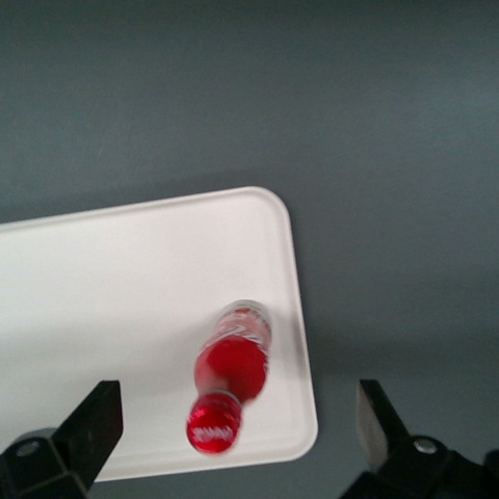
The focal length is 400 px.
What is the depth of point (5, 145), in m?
0.357
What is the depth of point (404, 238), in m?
0.359
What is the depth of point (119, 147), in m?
0.355
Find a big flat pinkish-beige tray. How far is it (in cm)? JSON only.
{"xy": [80, 333], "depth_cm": 37.3}
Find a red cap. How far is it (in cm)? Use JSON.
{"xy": [213, 423], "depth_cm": 19.5}
